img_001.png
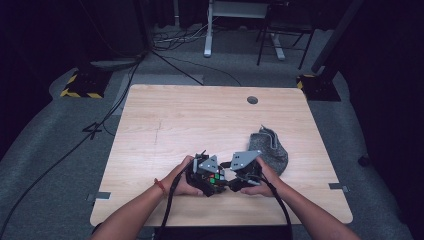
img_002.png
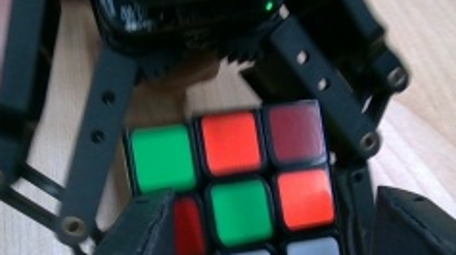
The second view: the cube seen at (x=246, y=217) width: 0.013 metres
